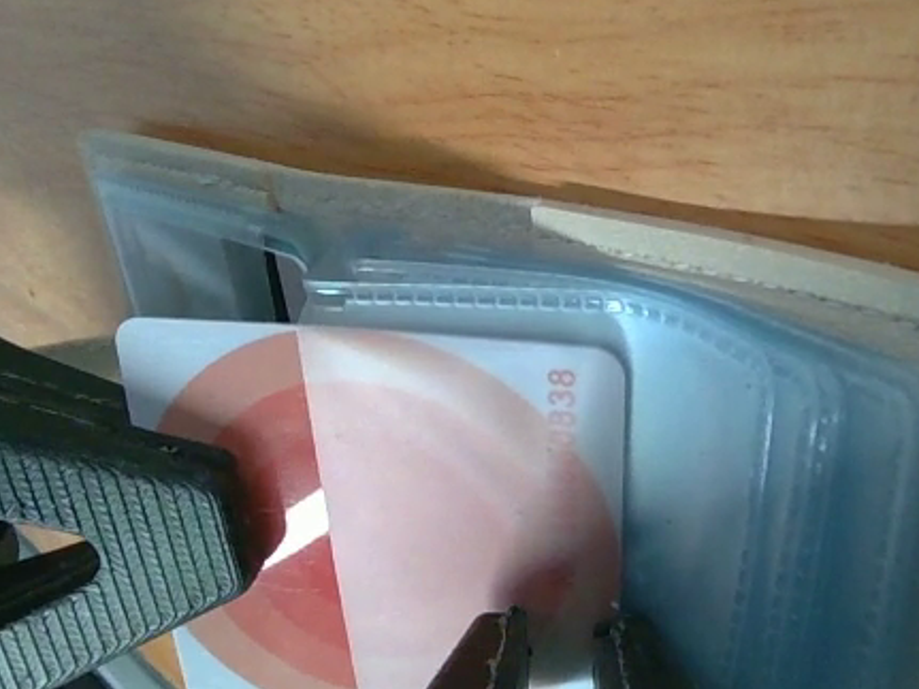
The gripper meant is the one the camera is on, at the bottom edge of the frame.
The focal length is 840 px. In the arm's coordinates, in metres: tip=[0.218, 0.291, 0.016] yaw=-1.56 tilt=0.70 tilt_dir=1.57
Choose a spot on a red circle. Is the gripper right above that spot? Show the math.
Red circle: pixel (414, 472)
Going straight down, the gripper lands at: (562, 656)
Gap right in the picture ≈ -0.013 m
Gap up in the picture ≈ 0.023 m
Picture right, in the arm's axes = (cos(yaw), sin(yaw)) = (cos(-1.56), sin(-1.56)) = (0.011, -1.000)
Picture up, in the arm's axes = (-sin(yaw), cos(yaw)) = (1.000, 0.011)
Move = gap right × picture right + gap up × picture up = -0.013 × (0.011, -1.000) + 0.023 × (1.000, 0.011) = (0.023, 0.013) m
New position = tip + move = (0.218, 0.291) + (0.023, 0.013) = (0.241, 0.304) m
Length of the move = √(0.023² + 0.013²) = 0.026 m
Lined up (within 0.02 m)? 0.026 ≥ 0.02, so no
